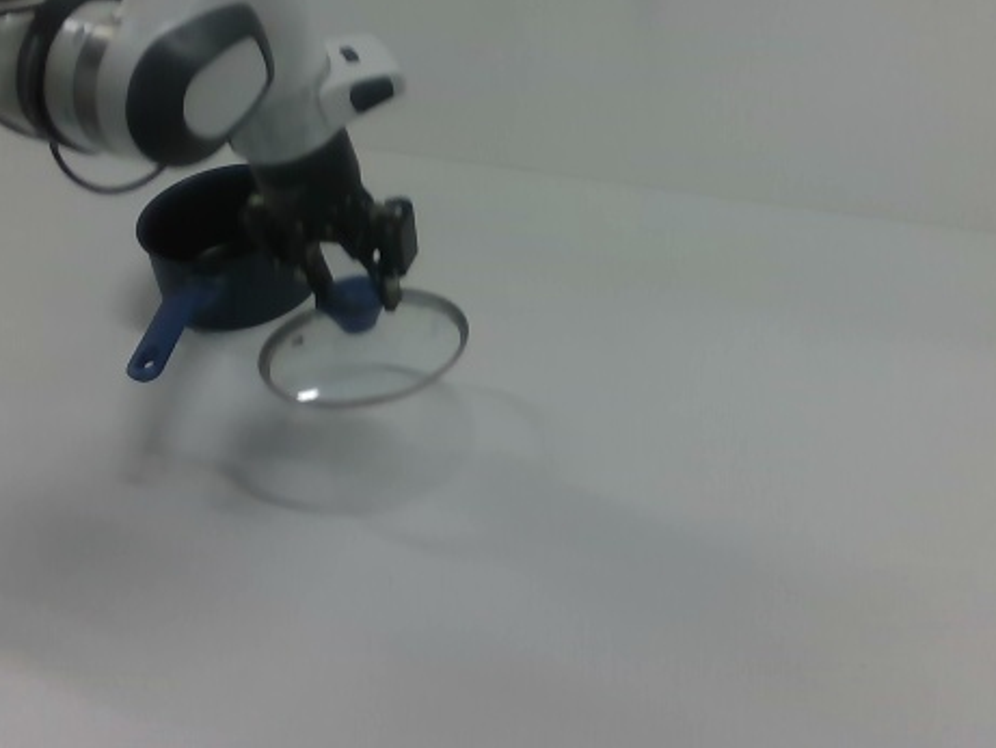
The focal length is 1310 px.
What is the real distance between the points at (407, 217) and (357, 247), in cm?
4.6
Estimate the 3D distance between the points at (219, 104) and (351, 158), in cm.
16.4
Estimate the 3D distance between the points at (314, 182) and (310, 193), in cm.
0.9
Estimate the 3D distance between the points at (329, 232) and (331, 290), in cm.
9.9
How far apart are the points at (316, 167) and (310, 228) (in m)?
0.08
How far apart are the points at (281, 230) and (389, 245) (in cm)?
11.2
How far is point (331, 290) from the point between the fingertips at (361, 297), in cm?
2.7
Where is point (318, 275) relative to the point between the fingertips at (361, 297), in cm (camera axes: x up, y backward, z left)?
1.8, 1.0, 3.3
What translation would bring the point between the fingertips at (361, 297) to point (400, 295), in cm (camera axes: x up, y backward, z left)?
0.3, 2.6, -3.2
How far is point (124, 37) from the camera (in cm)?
77.7
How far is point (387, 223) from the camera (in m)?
0.95
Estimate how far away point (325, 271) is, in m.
1.05
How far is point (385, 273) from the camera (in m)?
1.00
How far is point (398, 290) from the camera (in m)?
1.02
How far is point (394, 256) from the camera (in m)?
0.97
